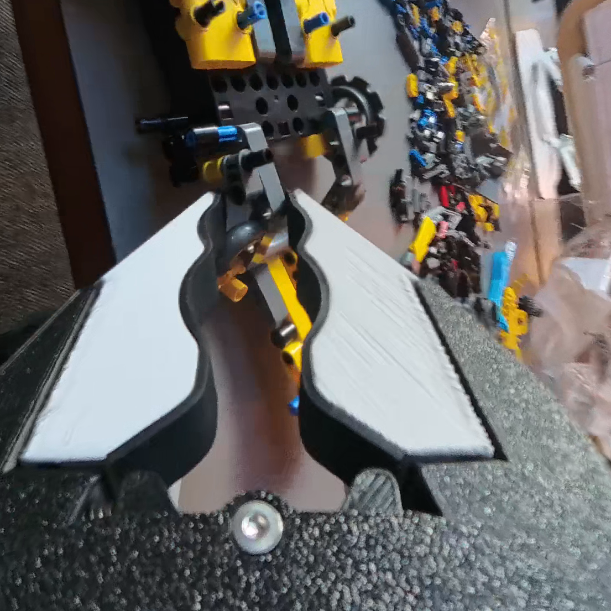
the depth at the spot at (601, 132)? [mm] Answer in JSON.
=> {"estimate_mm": 523}
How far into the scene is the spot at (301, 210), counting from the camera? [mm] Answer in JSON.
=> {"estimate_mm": 121}
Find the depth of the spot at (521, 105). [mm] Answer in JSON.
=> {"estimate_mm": 568}
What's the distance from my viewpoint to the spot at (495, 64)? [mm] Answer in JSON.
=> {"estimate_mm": 483}
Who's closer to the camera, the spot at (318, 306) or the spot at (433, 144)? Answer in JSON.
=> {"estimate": "spot at (318, 306)"}
